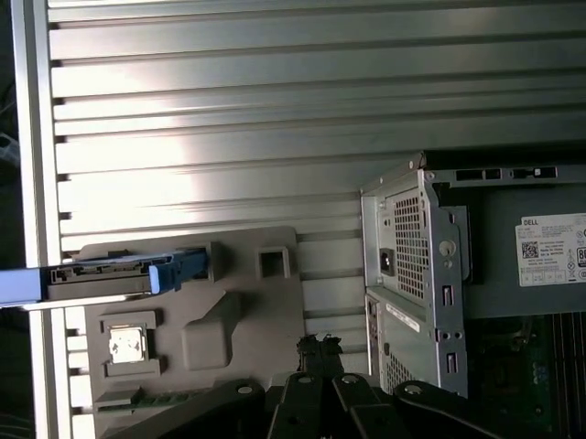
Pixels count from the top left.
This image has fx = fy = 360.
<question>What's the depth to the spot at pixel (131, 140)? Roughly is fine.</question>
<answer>15 inches</answer>
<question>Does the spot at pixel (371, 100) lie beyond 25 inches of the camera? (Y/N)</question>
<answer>N</answer>
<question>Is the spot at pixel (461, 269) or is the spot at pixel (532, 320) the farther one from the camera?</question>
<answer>the spot at pixel (532, 320)</answer>
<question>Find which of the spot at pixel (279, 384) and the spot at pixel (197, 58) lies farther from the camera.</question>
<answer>the spot at pixel (197, 58)</answer>
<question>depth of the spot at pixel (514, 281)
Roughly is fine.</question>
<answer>9 inches</answer>
